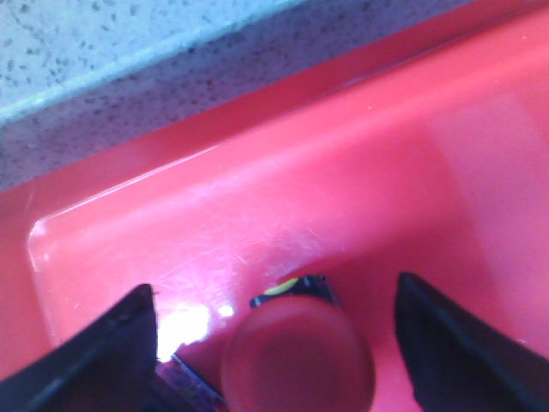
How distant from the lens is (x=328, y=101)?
185 mm

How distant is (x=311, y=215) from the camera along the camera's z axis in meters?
0.184

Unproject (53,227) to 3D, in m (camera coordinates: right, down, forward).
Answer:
(-0.100, 0.014, 0.195)

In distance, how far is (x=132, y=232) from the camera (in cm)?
19.1

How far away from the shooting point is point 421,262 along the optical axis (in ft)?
0.577

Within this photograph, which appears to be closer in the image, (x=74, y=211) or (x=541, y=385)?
(x=541, y=385)

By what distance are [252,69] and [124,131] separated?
44 mm

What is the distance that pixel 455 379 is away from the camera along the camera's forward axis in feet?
0.273

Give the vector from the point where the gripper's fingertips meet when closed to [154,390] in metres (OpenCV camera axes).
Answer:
(-0.046, 0.039, 0.038)

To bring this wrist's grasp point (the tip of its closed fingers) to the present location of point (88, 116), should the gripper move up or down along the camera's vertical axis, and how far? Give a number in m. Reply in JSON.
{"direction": "up", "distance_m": 0.054}

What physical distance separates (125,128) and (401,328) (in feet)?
0.323

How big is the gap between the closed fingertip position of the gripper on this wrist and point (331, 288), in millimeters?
65

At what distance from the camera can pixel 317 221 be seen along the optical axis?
183 mm

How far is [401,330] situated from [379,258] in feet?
0.224

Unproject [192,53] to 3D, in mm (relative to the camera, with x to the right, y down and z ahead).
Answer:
(-20, -35, 105)

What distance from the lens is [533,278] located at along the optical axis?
0.170m

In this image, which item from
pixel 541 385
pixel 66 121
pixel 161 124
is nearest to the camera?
pixel 541 385

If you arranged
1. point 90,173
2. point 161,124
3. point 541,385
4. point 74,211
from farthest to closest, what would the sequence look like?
1. point 74,211
2. point 90,173
3. point 161,124
4. point 541,385

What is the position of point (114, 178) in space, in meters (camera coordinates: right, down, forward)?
(-0.069, -0.008, 0.186)

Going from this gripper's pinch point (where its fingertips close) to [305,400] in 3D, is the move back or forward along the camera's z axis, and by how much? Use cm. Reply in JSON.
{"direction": "back", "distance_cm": 1.7}

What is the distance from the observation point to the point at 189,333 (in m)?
0.182

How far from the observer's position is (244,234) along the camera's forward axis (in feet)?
0.608

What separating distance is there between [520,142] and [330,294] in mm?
101

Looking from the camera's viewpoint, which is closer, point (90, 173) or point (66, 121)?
point (66, 121)

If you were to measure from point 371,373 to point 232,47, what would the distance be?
0.288 feet

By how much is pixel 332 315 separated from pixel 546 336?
0.377ft

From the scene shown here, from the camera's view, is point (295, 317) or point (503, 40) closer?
point (295, 317)
